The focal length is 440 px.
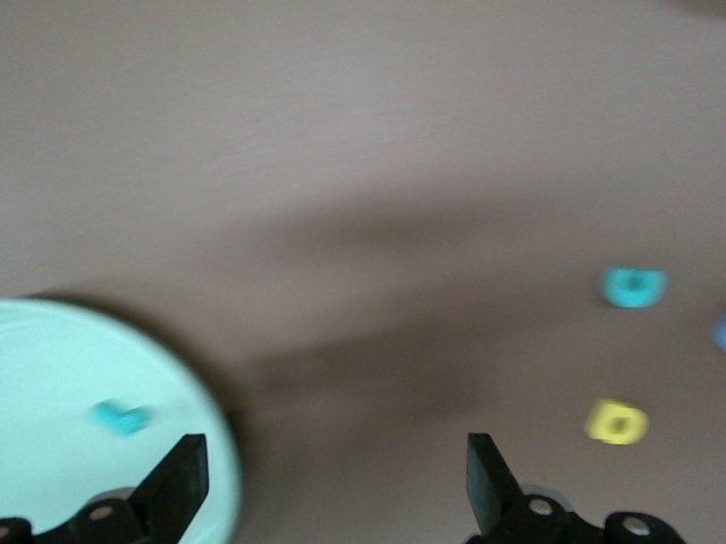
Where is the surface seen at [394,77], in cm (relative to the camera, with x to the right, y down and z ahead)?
(1.3, -9.7, 21.3)

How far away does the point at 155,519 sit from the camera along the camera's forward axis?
114mm

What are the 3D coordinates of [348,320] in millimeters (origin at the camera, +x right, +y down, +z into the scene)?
(-10, 24, 240)

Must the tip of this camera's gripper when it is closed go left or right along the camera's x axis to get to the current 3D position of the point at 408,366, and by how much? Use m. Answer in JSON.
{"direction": "right", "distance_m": 0.034}

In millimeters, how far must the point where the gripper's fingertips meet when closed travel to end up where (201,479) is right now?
49

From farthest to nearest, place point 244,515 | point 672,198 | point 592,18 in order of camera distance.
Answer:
point 244,515, point 672,198, point 592,18

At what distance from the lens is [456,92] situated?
0.216m

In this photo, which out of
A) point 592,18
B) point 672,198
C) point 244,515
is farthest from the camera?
point 244,515

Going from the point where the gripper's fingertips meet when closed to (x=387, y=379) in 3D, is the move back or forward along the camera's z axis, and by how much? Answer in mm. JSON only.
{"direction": "forward", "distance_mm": 84}

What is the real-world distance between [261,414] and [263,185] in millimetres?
128

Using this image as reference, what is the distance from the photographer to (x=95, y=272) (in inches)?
9.02

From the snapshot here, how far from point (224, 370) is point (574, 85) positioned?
23.5 cm

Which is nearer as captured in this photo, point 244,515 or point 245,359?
point 245,359

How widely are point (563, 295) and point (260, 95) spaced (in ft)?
0.622

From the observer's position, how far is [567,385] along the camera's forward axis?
253mm

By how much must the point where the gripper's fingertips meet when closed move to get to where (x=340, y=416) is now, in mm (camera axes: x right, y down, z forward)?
(-4, 18, 88)

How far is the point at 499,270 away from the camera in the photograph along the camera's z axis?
23.6cm

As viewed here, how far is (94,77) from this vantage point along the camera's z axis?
209 mm

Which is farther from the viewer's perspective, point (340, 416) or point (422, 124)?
point (340, 416)

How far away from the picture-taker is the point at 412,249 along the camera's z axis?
0.763 ft

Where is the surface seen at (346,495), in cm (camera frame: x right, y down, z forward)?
(-1.2, 13.2, 26.4)

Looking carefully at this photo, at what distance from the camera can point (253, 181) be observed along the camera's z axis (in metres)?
0.222

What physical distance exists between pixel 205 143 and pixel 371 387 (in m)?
0.156

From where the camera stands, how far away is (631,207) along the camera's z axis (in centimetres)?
23.1

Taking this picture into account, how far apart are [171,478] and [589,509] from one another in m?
0.260

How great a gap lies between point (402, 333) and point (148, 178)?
15.5 centimetres

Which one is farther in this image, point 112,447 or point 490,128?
point 112,447
